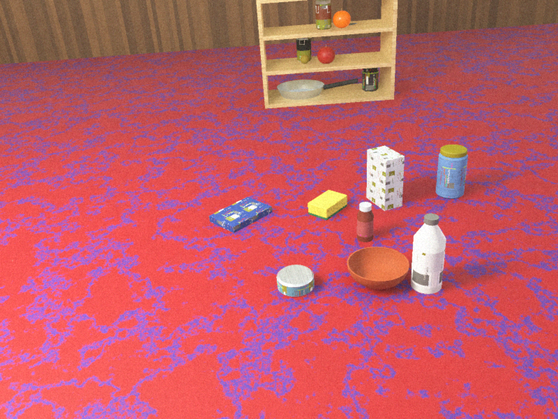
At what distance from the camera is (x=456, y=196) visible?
148.5cm

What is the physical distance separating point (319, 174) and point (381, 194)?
1.038 feet

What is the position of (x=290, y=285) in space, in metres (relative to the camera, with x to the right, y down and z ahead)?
(0.025, 0.169, 1.118)

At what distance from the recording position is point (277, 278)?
45.05 inches

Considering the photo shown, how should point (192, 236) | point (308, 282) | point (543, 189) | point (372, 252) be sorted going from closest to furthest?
point (308, 282) → point (372, 252) → point (192, 236) → point (543, 189)

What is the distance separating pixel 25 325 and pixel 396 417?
807 millimetres

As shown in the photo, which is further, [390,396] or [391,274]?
[391,274]

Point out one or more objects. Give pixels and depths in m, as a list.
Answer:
- bottle (365, 223): 1.290 m
- bowl (377, 267): 1.201 m
- box (385, 177): 1.411 m

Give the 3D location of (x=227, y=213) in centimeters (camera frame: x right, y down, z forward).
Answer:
(-14.9, 1.1, 146.8)

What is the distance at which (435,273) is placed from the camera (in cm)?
108.8

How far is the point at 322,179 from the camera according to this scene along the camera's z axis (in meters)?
1.68

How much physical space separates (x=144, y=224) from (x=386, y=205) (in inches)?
27.87

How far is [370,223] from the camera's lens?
1.29 m

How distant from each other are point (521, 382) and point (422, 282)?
0.938 ft

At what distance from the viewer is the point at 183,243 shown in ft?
4.51

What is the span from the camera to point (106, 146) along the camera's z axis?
2.12 m

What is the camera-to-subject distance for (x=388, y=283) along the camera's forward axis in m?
1.09

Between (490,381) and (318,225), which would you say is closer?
(490,381)
